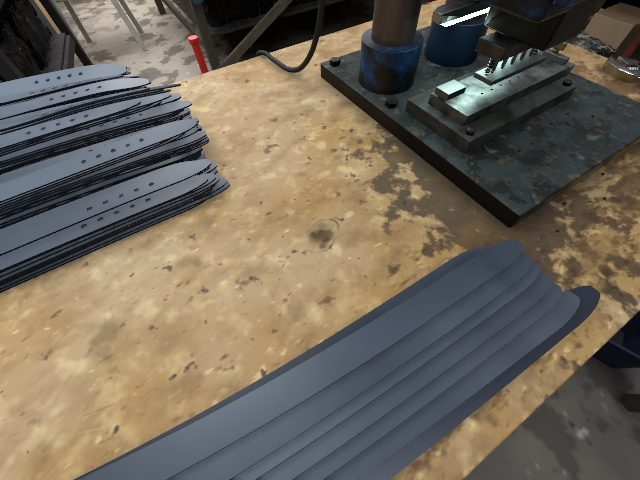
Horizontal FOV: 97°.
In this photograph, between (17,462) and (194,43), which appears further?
(194,43)

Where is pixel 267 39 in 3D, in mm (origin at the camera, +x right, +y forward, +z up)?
(-483, 2610, 1844)

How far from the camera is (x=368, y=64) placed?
0.581 meters

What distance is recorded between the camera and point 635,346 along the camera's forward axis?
1021mm

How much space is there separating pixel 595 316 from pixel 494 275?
131 millimetres

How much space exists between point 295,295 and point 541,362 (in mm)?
319

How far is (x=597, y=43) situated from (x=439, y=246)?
2.460 m

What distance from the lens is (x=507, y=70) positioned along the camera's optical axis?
49.2cm

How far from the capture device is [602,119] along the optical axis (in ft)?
1.782

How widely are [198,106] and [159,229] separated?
358mm

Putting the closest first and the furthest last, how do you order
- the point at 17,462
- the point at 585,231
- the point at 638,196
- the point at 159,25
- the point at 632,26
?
the point at 17,462
the point at 585,231
the point at 638,196
the point at 632,26
the point at 159,25

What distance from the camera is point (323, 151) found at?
1.872 feet

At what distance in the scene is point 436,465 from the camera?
296mm

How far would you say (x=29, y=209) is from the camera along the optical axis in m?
0.480

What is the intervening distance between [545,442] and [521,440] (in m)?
0.075

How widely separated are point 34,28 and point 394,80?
255.3 centimetres

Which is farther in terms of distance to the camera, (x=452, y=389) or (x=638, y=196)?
(x=638, y=196)

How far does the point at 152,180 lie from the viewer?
1.623ft

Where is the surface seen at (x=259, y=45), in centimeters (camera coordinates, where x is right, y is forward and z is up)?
(-54.3, 254.8, 174.7)

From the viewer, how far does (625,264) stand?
0.415 m

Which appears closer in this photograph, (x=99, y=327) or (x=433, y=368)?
(x=433, y=368)

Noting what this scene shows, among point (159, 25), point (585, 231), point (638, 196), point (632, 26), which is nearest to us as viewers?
point (585, 231)

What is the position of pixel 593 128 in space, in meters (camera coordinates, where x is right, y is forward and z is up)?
(0.510, 0.530, 0.208)
